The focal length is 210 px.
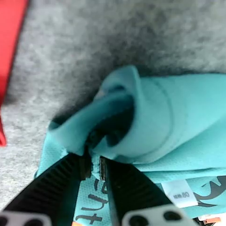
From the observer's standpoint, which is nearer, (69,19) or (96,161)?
(69,19)

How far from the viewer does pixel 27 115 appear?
0.09m

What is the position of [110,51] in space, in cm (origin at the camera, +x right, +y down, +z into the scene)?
(-0.1, -2.0, 6.9)

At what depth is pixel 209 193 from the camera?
0.15m

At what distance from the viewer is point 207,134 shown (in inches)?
3.83

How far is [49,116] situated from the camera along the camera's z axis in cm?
9.4

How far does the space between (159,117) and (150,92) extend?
1.0 centimetres

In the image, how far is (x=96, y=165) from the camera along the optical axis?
0.396ft

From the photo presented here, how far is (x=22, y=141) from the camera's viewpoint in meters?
0.11

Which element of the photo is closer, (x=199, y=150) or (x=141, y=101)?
(x=141, y=101)

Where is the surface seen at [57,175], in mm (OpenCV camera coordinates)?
(-25, 29, 97)

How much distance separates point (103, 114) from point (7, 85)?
3.7 centimetres

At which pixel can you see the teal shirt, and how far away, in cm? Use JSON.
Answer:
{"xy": [183, 122], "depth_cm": 8.3}

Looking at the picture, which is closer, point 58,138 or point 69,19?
point 69,19

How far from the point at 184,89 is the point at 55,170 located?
6.7 cm

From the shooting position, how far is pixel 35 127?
10.2 cm

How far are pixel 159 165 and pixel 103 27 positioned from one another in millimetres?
75

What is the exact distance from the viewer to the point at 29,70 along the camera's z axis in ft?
0.23
